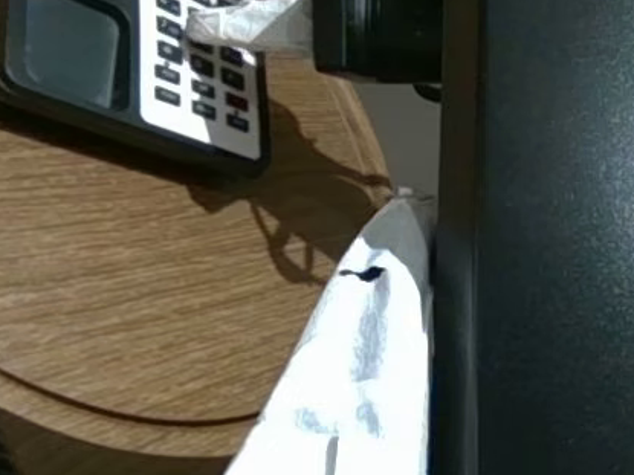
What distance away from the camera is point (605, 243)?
0.099m

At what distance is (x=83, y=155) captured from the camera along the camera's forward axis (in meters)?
0.517

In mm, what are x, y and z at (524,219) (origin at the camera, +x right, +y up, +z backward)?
(22, 2, -100)

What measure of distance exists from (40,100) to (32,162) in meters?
0.032

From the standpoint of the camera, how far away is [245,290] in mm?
549

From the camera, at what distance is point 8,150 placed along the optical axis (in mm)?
494

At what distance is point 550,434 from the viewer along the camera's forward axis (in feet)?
0.305

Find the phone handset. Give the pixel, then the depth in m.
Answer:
(591,174), 0.101 m

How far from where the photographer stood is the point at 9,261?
0.468 metres

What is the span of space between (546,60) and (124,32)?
0.444 m

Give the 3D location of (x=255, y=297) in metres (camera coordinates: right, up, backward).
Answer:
(-0.029, -0.033, -0.552)

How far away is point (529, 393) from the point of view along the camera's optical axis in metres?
0.094

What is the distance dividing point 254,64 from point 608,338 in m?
0.503

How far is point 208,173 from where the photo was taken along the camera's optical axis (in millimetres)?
568
